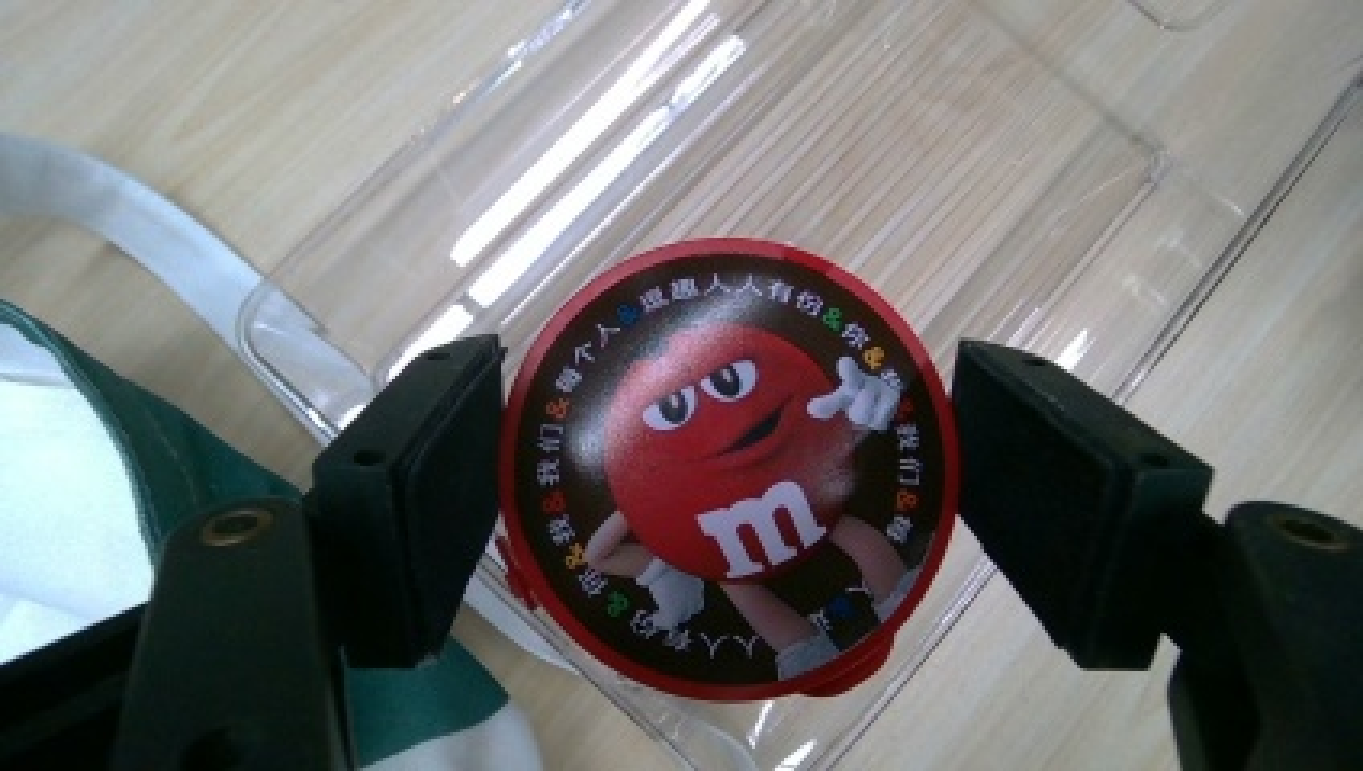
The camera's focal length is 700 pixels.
- teleop here, will the round red-rimmed candy tin fit between the pads at 4.5 in open?
= yes
